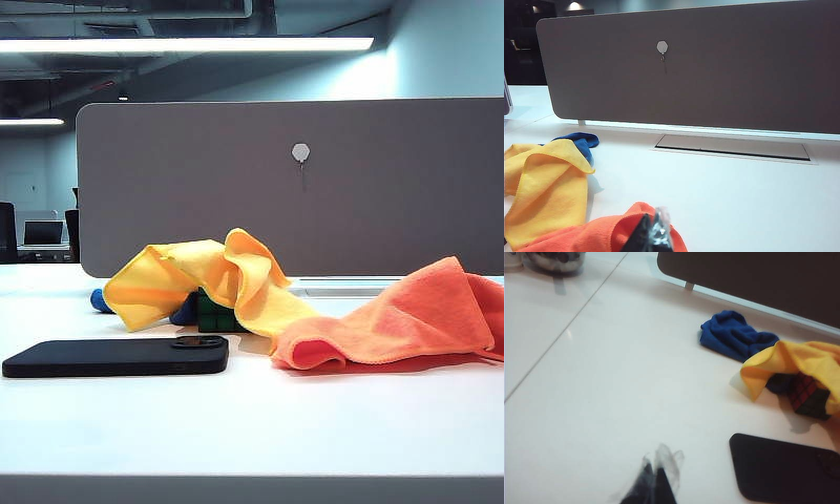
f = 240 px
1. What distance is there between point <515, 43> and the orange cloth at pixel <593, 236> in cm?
I'd say 219.3 centimetres.
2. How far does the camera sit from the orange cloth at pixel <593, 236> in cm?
25.9 centimetres.
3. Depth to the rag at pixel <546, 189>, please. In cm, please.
Its depth is about 36.5 centimetres.
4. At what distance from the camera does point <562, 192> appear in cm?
Around 38.0 centimetres.
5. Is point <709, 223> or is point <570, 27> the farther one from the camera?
Point <570, 27> lies farther out.
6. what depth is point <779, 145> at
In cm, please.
61.9 centimetres.
